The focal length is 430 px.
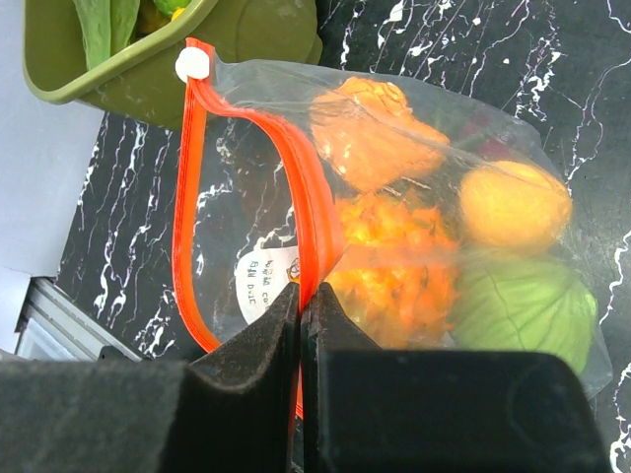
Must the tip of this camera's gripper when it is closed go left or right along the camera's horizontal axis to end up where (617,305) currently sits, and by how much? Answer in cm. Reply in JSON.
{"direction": "right", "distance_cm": 21.9}

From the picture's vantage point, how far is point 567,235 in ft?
1.030

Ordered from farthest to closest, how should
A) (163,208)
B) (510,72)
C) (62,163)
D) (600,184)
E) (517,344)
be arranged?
1. (62,163)
2. (163,208)
3. (510,72)
4. (600,184)
5. (517,344)

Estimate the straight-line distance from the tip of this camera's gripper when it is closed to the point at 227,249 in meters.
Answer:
0.113

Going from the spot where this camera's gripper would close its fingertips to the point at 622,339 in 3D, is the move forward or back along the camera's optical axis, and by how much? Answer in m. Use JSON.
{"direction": "forward", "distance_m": 0.143}

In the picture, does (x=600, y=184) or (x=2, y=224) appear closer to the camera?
(x=600, y=184)

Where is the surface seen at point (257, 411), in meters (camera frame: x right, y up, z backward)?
(-0.008, -0.025, -0.061)

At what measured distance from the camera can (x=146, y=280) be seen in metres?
0.554

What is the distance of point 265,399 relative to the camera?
2.69 inches

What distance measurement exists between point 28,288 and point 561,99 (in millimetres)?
764

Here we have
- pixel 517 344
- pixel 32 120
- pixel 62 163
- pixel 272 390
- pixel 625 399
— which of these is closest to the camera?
pixel 272 390

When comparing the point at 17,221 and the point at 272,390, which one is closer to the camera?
the point at 272,390

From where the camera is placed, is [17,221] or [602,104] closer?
[602,104]

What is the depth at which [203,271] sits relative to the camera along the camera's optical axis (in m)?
0.250

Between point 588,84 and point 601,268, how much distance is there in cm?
14.2

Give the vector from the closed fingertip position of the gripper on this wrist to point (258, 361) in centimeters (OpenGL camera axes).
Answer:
(-0.7, -0.5, 6.8)

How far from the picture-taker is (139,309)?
555mm

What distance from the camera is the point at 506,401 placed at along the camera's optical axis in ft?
0.103

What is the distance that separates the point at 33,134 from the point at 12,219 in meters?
0.127

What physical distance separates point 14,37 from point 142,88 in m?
0.302

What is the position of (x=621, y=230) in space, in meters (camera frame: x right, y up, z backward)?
(0.221, 0.005, -0.300)

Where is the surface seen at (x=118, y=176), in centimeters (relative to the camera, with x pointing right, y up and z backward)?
(-27.6, 8.4, -60.8)

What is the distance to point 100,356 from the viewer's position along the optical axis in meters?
0.588

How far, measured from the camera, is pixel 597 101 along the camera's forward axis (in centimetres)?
31.6

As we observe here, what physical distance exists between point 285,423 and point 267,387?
32 millimetres

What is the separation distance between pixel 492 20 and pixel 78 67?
0.414 meters

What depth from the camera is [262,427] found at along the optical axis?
6.5 centimetres
